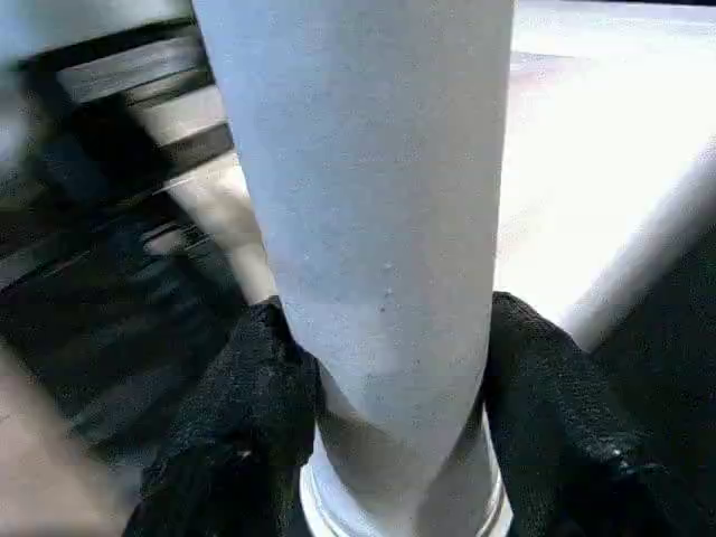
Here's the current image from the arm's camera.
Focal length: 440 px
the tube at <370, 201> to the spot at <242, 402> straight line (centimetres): 3
